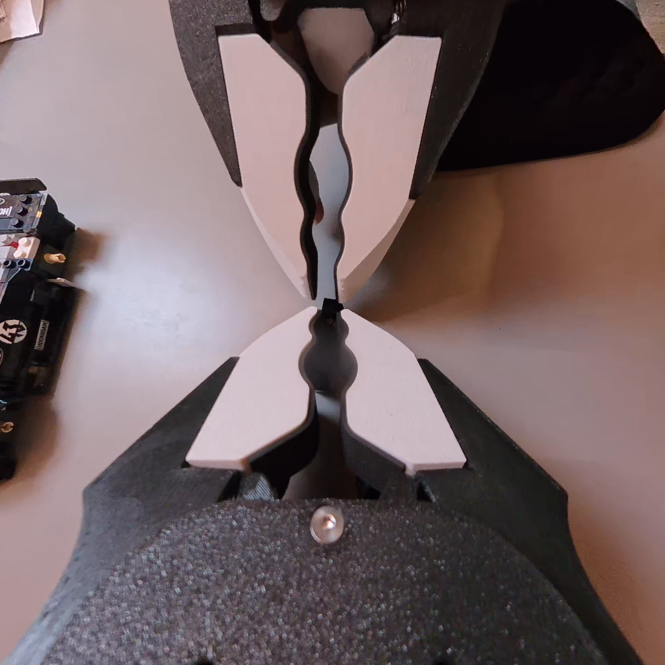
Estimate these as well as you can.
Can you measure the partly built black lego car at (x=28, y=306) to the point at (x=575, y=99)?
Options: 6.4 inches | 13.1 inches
13.1 inches

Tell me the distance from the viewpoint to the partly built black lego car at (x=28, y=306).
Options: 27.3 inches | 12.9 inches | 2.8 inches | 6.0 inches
6.0 inches

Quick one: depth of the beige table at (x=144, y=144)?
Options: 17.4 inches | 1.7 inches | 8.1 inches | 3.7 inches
8.1 inches

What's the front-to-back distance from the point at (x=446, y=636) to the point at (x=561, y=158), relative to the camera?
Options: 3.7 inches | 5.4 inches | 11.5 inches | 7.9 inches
5.4 inches

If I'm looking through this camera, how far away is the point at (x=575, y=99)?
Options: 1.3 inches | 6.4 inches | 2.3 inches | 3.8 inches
6.4 inches

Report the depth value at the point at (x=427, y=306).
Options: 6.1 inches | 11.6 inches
6.1 inches

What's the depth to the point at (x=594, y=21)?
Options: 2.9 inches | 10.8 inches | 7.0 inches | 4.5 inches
7.0 inches

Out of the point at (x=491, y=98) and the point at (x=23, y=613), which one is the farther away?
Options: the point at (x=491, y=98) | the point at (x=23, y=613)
the point at (x=491, y=98)

